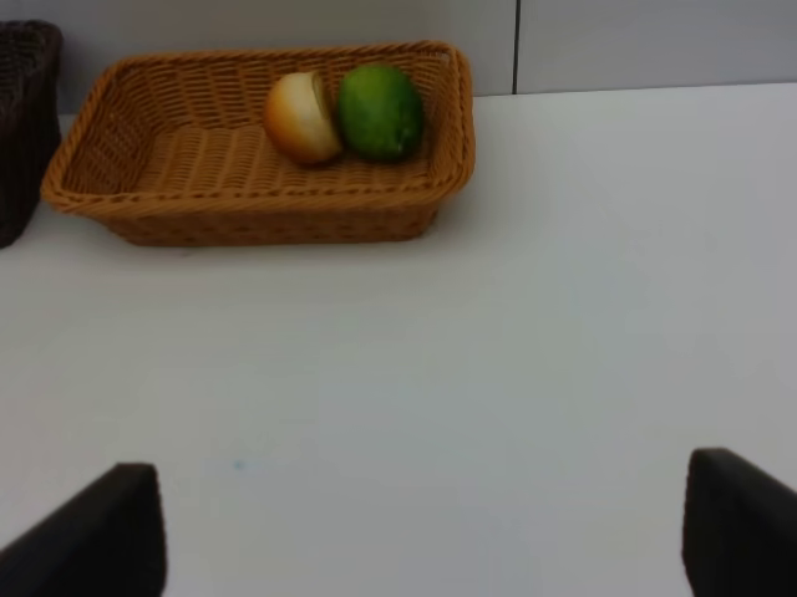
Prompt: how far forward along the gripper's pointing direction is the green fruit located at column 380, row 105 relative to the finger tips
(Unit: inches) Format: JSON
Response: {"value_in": 17.2}

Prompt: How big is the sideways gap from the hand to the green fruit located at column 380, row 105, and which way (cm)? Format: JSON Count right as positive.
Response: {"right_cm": -1.4}

